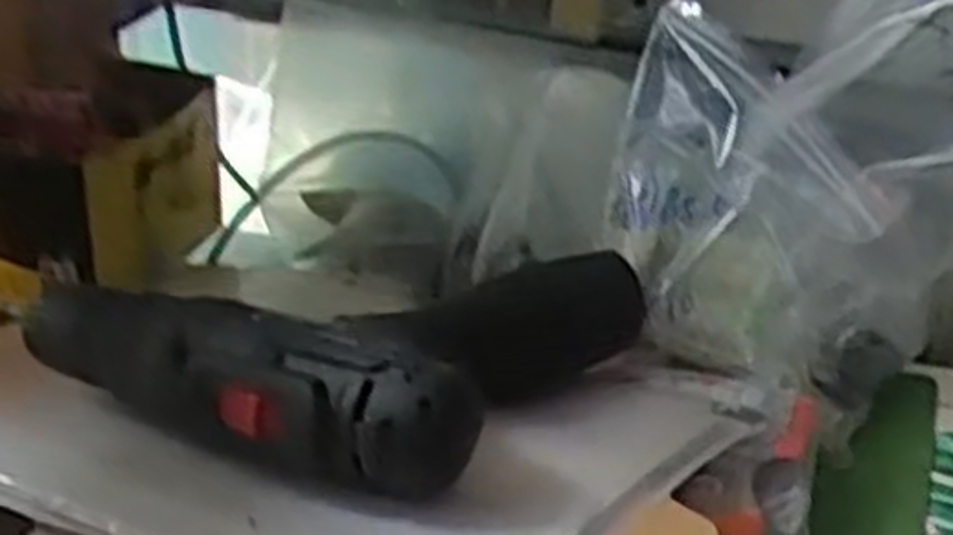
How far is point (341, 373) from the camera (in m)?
0.527
